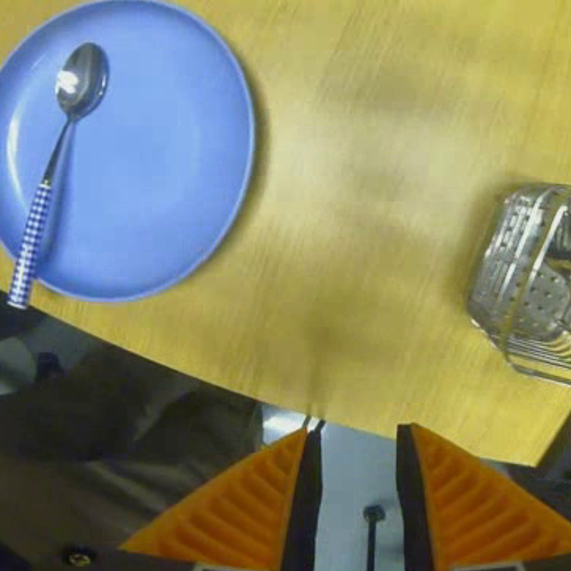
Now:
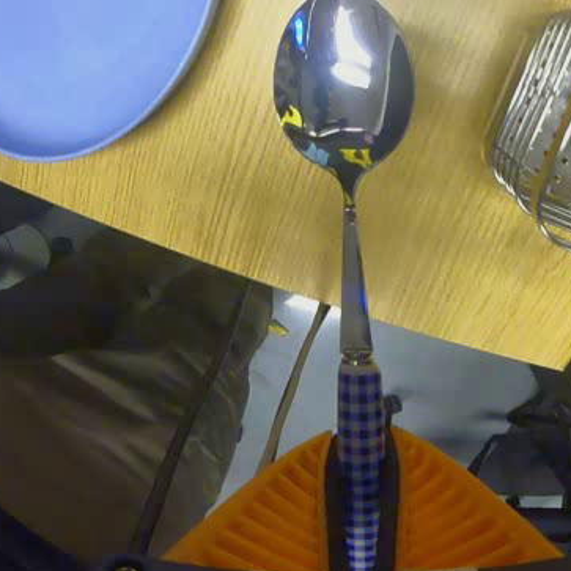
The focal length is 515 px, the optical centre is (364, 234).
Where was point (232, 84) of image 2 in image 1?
[257, 245]
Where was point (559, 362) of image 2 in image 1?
[531, 459]
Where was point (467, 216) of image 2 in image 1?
[450, 350]
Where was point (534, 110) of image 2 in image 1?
[501, 268]
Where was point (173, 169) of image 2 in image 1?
[206, 313]
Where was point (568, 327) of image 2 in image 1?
[537, 432]
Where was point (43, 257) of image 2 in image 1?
[30, 369]
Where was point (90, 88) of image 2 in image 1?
[135, 240]
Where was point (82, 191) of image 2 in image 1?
[122, 327]
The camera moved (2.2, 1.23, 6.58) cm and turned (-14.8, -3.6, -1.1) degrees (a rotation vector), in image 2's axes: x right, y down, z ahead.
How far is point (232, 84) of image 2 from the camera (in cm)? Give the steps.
Match in image 1: (257, 245)
Lens distortion: too large to triangulate
Depth by eye: about 25.2 cm
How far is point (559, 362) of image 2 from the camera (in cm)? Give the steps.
Match in image 1: (531, 459)
Lens distortion: too large to triangulate
Depth by eye: about 31.9 cm
